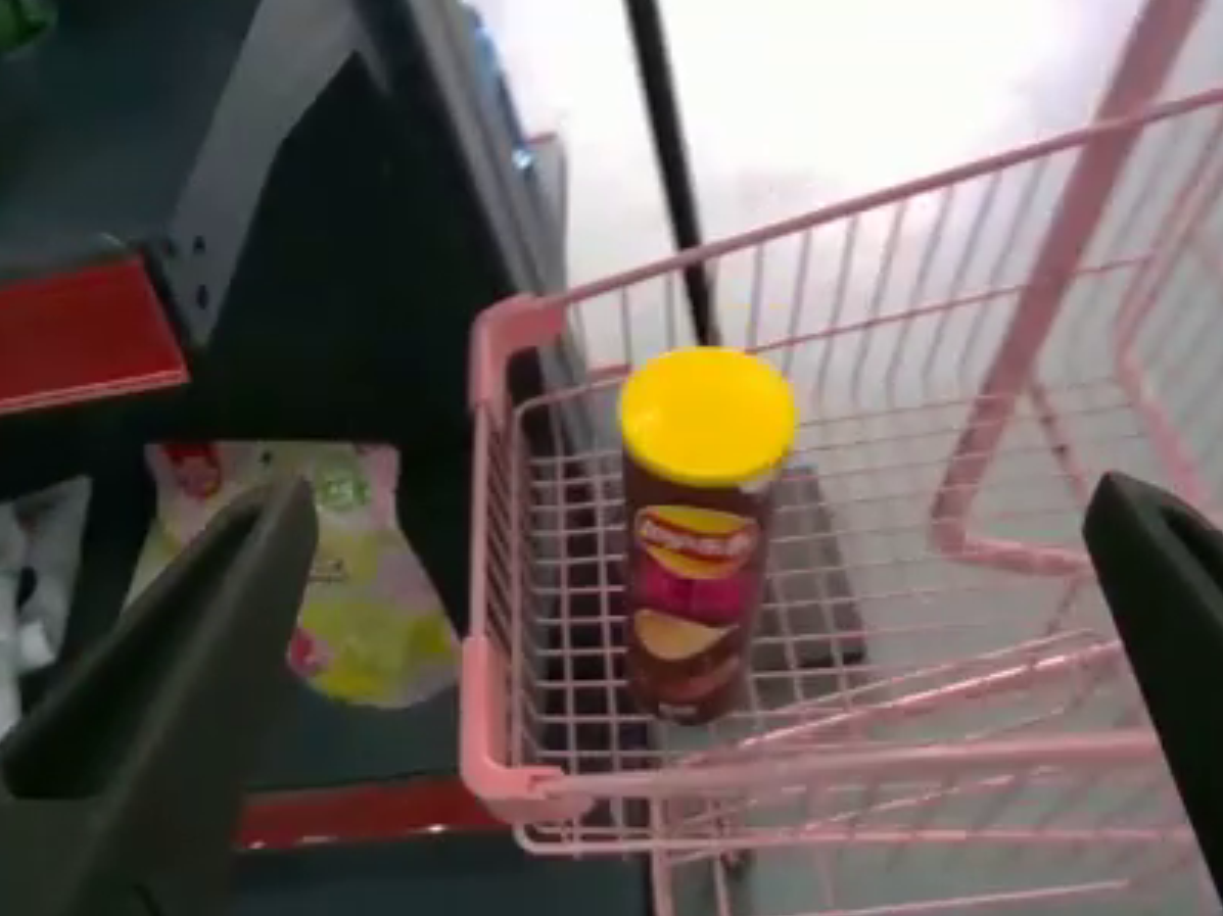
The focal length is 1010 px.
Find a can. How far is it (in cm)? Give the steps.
Pixel: (706, 415)
Endpoints: (629, 534), (767, 534)
Size in pixels = 767 - 629 = 138 px
Physical size ≈ 5.7 cm
Distance from the camera = focal length × physical size / size in pixels = 1010 × 5.7 / 138 = 41.7 cm
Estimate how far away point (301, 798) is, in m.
0.681
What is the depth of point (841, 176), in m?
1.821
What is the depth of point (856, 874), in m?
1.078
